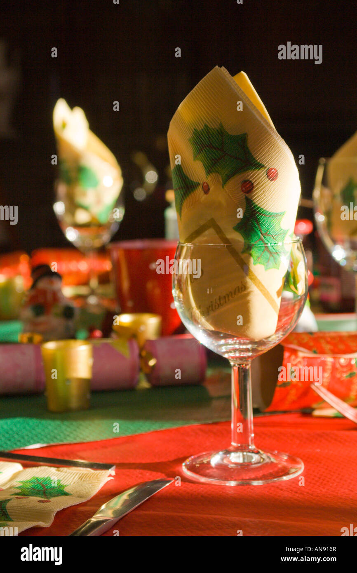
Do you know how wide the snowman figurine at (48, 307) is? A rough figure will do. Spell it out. two inches
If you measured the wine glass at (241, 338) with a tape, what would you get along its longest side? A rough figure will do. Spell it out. six inches
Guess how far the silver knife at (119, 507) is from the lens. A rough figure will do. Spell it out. twenty-one inches
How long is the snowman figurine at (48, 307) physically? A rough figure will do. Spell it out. three inches
